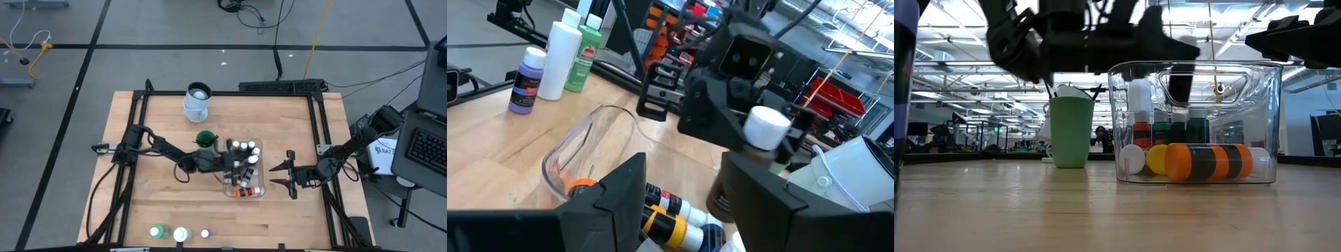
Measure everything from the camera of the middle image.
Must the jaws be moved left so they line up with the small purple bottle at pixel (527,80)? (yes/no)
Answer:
Yes
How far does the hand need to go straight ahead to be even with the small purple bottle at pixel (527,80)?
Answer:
Roughly 247 millimeters
